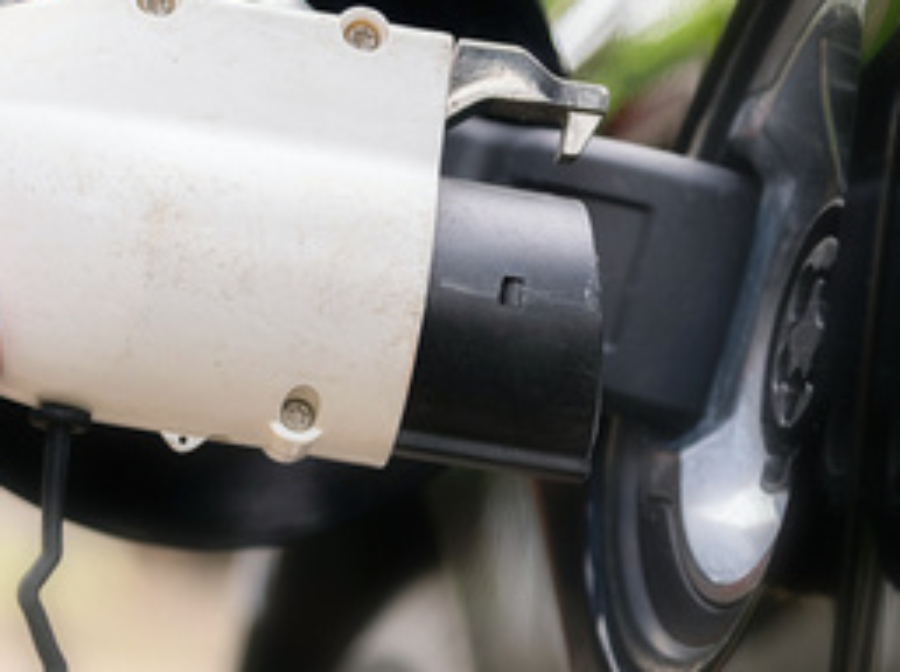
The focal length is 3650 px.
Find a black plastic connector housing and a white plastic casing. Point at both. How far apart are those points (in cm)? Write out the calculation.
Black plastic connector housing: pixel (509, 337), depth ≈ 68.6 cm
White plastic casing: pixel (187, 208), depth ≈ 66.9 cm
Gap in the image plane ≈ 6.4 cm
Depth gap = 68.6 − 66.9 = 1.7 cm
Straight-line distance = √(gap in the image plane² + depth gap²) = √(6.4² + 1.7²) = 6.6 cm
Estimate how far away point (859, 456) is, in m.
0.632
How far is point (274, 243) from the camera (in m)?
0.670
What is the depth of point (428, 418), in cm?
69.2
